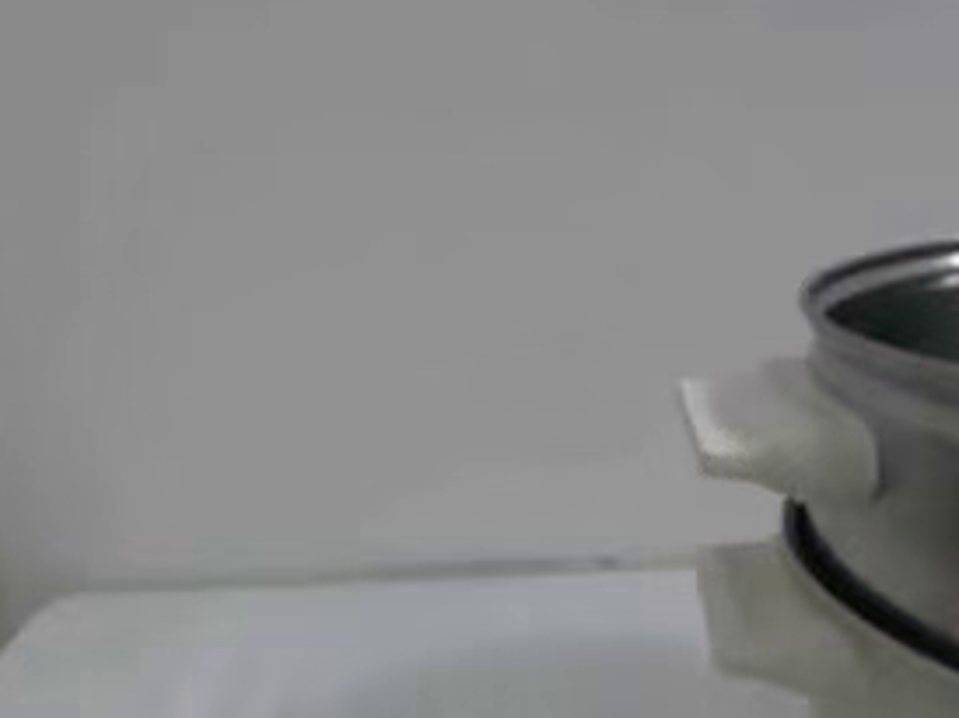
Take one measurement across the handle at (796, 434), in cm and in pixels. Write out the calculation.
Physical size ≈ 4.3 cm
Opposite edges: (701, 457), (861, 420)
Apparent size = √((861 - 701)² + (457 - 420)²) = 164 px
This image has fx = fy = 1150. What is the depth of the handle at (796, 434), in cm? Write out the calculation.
Depth = focal length · physical size / apparent size = 1150 · 4.3 / 164 = 30.2 cm
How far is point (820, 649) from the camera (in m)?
0.320
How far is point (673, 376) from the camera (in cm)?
68.0
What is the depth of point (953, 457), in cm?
26.7
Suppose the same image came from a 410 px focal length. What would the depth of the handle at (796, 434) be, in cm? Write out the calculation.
Depth = focal length · physical size / apparent size = 410 · 4.3 / 164 = 10.8 cm
